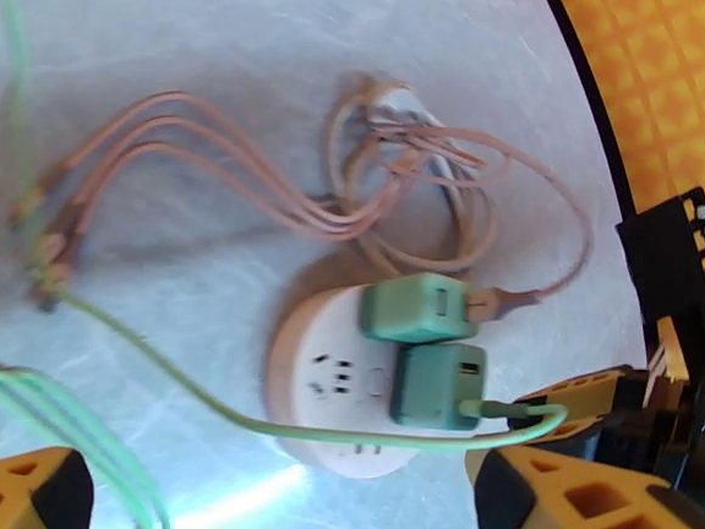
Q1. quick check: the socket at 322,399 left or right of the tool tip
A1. right

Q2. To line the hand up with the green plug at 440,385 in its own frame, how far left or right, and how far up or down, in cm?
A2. 7.4 cm right, then 8.7 cm down

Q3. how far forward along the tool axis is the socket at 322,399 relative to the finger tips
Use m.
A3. 0.107 m

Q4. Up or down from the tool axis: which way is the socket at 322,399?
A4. down

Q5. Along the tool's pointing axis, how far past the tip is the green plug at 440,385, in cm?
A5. 10.2 cm

